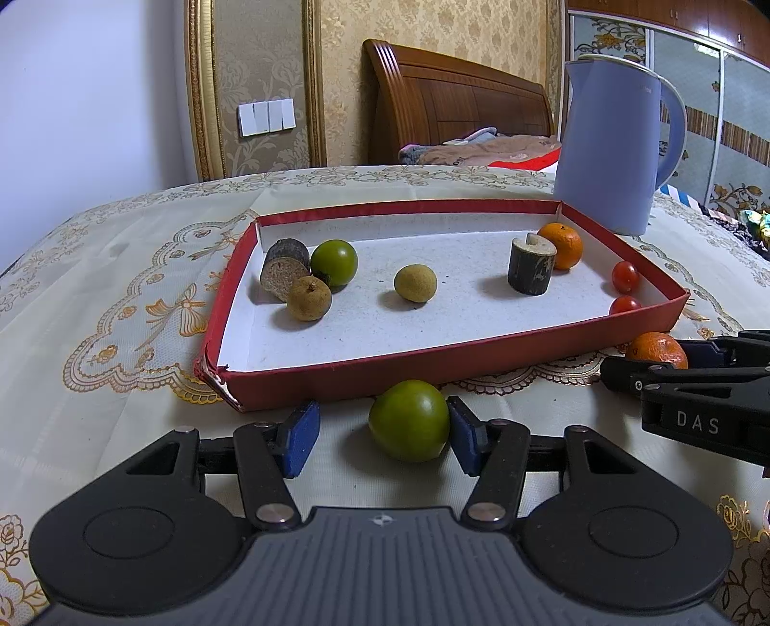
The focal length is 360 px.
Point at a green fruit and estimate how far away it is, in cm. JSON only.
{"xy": [410, 416], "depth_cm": 13.0}
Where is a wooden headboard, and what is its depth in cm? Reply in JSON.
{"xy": [434, 98], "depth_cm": 121.0}
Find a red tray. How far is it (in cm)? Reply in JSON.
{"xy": [365, 329], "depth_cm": 22.2}
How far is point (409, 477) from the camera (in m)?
0.141
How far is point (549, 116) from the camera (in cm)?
211.9
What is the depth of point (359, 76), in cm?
103.7
